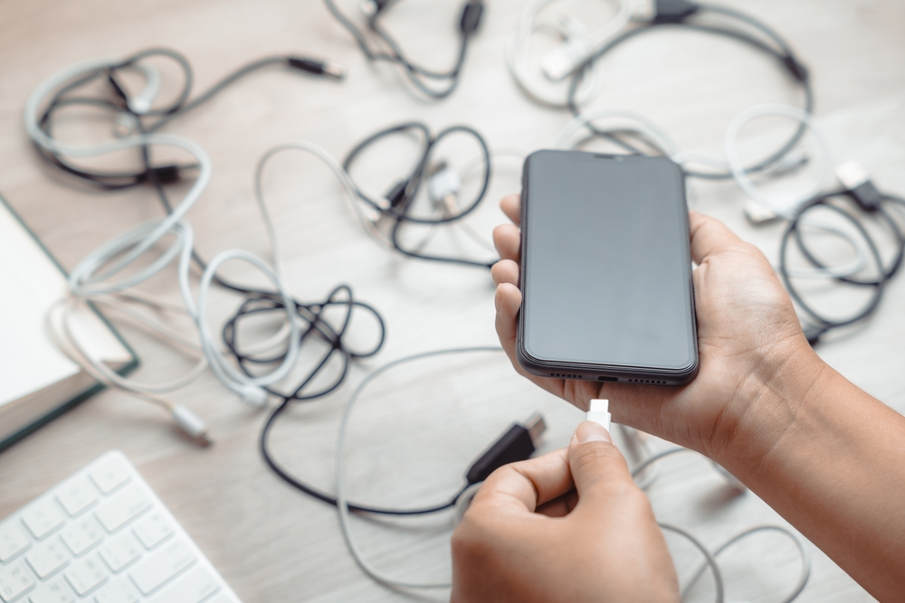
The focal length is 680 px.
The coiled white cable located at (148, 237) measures 158 mm across.
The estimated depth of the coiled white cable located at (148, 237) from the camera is 445 mm.
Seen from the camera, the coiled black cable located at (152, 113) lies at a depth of 483 mm.
